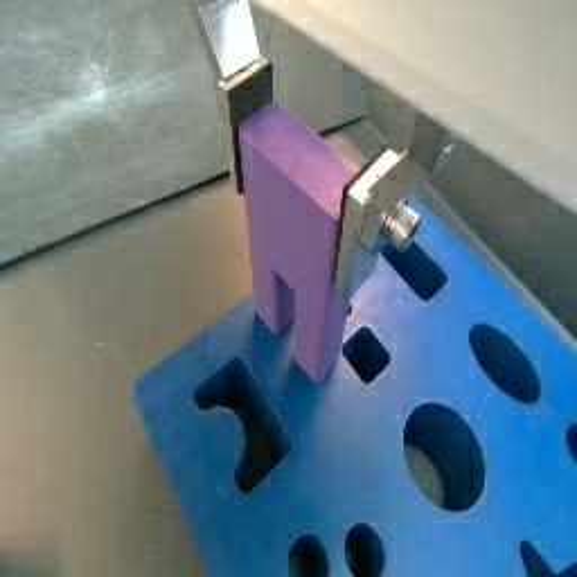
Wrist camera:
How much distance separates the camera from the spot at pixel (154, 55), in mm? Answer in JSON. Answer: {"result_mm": 313}
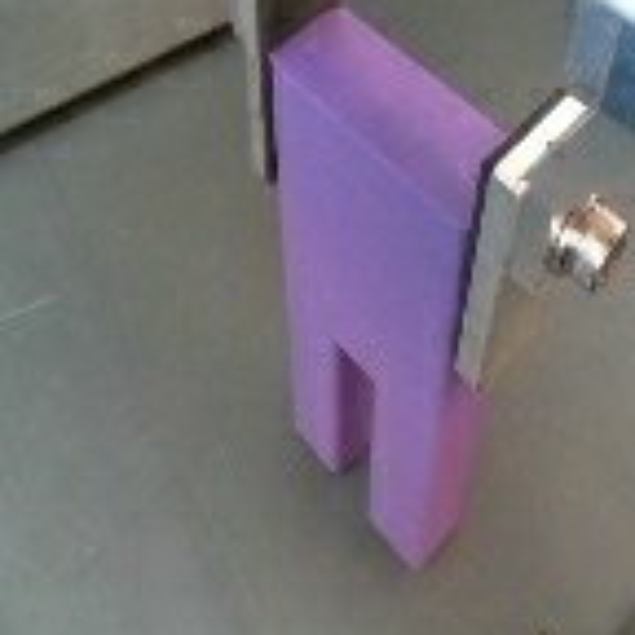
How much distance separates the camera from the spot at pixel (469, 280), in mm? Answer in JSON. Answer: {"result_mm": 128}
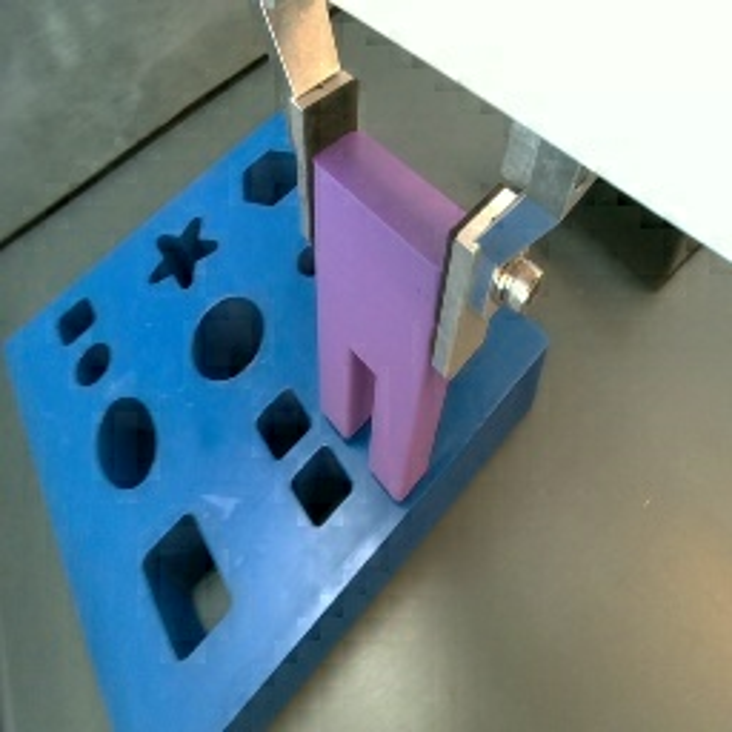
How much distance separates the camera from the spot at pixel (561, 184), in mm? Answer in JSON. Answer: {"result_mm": 93}
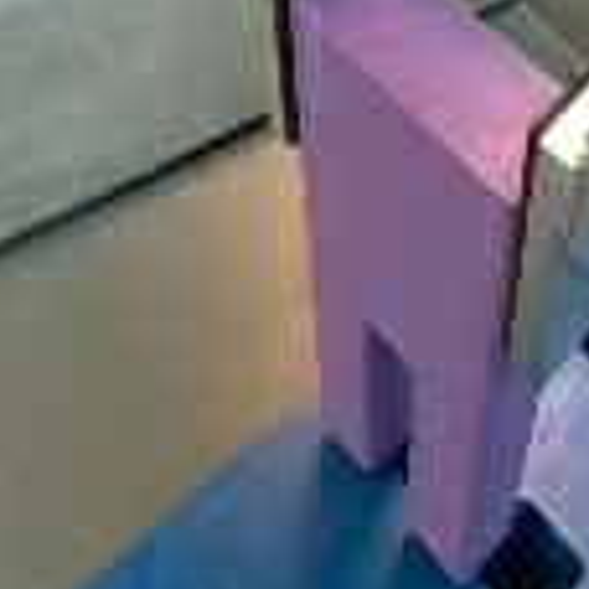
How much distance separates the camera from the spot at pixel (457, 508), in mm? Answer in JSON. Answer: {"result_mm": 167}
